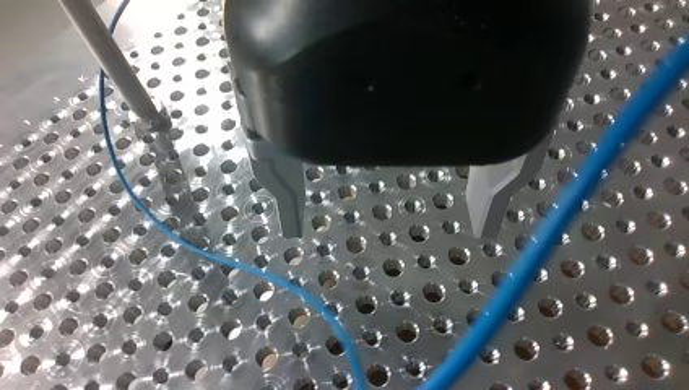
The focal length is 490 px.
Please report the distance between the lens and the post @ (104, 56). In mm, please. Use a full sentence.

The range from the camera to the post @ (104, 56) is 228 millimeters.

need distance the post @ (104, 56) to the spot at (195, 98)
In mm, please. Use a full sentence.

In the real scene, the post @ (104, 56) and the spot at (195, 98) are separated by 57 millimeters, point to point.

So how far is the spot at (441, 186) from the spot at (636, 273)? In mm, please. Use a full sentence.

The distance of the spot at (441, 186) from the spot at (636, 273) is about 87 millimeters.

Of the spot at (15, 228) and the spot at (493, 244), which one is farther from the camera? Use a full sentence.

Of the spot at (493, 244) and the spot at (15, 228), the more distant from the viewpoint is the spot at (15, 228).

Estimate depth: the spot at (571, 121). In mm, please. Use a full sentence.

From where the picture was taken, the spot at (571, 121) is about 241 millimeters away.

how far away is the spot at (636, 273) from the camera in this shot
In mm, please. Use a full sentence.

The z-distance from the camera to the spot at (636, 273) is 198 millimeters.

